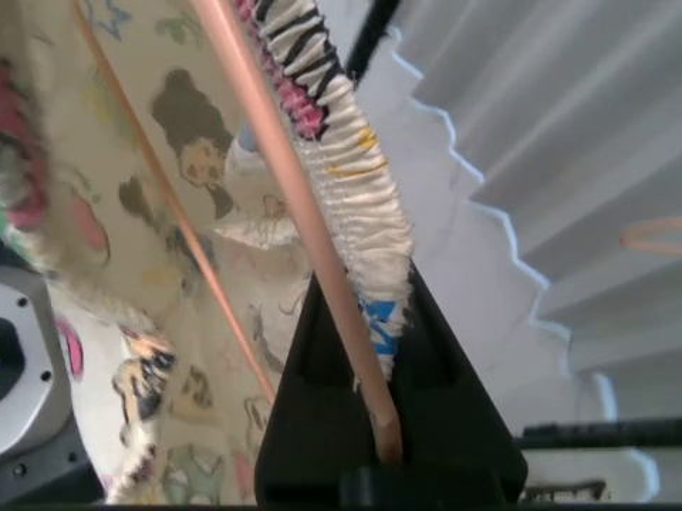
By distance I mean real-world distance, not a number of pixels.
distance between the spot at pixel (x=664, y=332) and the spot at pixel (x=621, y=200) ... 32.4 centimeters
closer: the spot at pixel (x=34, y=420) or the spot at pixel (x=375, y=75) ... The spot at pixel (x=34, y=420)
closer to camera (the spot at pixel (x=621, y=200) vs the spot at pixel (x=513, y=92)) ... The spot at pixel (x=621, y=200)
